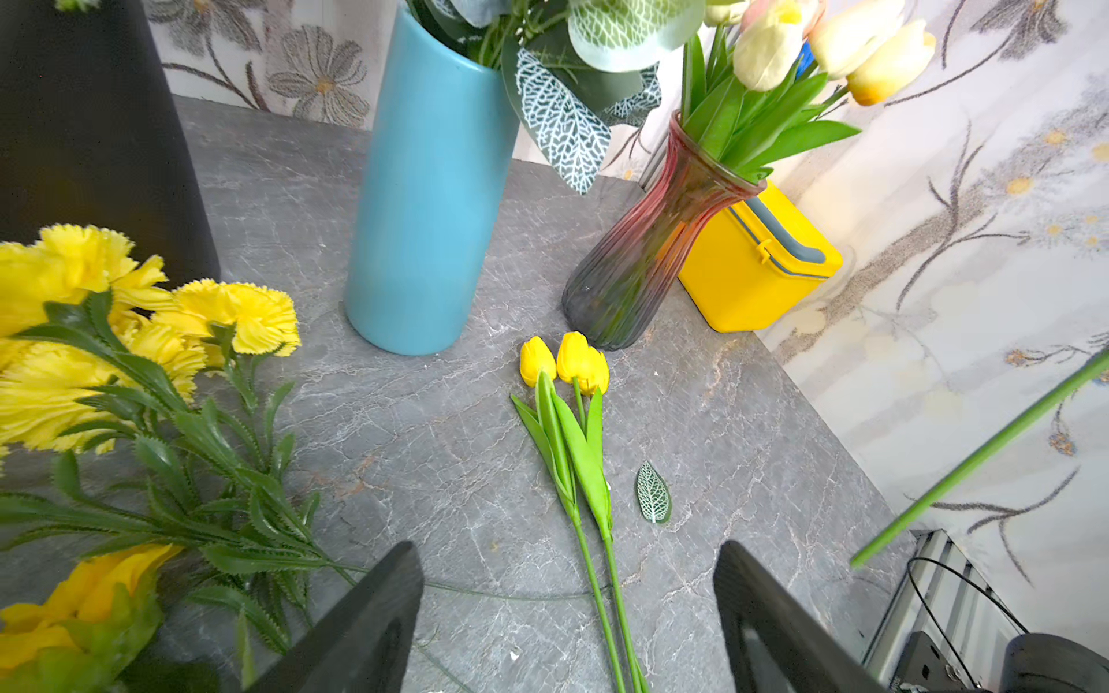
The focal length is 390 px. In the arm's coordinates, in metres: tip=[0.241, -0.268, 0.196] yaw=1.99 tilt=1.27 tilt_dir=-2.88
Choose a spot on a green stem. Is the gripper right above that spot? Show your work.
Green stem: pixel (610, 641)
Where the gripper would land: (412, 660)
Gap right in the image ≈ 0.127 m
Gap up in the image ≈ 0.015 m
Image right, in the arm's axes = (cos(yaw), sin(yaw)) = (cos(1.99), sin(1.99)) = (-0.407, 0.913)
Image up, in the arm's axes = (-sin(yaw), cos(yaw)) = (-0.913, -0.407)
Move = gap right · image right + gap up · image up = 0.127 · (-0.407, 0.913) + 0.015 · (-0.913, -0.407) = (-0.065, 0.110) m
Goal = tip + move = (0.241, -0.268) + (-0.065, 0.110) = (0.176, -0.158) m
Distance to move = √((-0.065)² + 0.110²) = 0.128 m
Lined up (within 0.02 m)? 0.128 ≥ 0.02, so no
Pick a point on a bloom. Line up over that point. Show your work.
Bloom: pixel (768, 47)
Where the gripper would land: (412, 660)
Gap right in the image ≈ 0.074 m
Gap up in the image ≈ 0.222 m
Image right, in the arm's axes = (cos(yaw), sin(yaw)) = (cos(1.99), sin(1.99)) = (-0.407, 0.913)
Image up, in the arm's axes = (-sin(yaw), cos(yaw)) = (-0.913, -0.407)
Move = gap right · image right + gap up · image up = 0.074 · (-0.407, 0.913) + 0.222 · (-0.913, -0.407) = (-0.233, -0.023) m
Goal = tip + move = (0.241, -0.268) + (-0.233, -0.023) = (0.008, -0.291) m
Distance to move = √((-0.233)² + (-0.023)²) = 0.234 m
Lined up before the move (within 0.02 m)? 0.234 ≥ 0.02, so no
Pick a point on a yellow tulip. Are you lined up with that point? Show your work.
Yellow tulip: pixel (899, 61)
Where the gripper would land: (412, 660)
Gap right in the image ≈ 0.155 m
Gap up in the image ≈ 0.238 m
Image right, in the arm's axes = (cos(yaw), sin(yaw)) = (cos(1.99), sin(1.99)) = (-0.407, 0.913)
Image up, in the arm's axes = (-sin(yaw), cos(yaw)) = (-0.913, -0.407)
Move = gap right · image right + gap up · image up = 0.155 · (-0.407, 0.913) + 0.238 · (-0.913, -0.407) = (-0.280, 0.045) m
Goal = tip + move = (0.241, -0.268) + (-0.280, 0.045) = (-0.039, -0.223) m
Distance to move = √((-0.280)² + 0.045²) = 0.284 m
Lined up (within 0.02 m)? 0.284 ≥ 0.02, so no
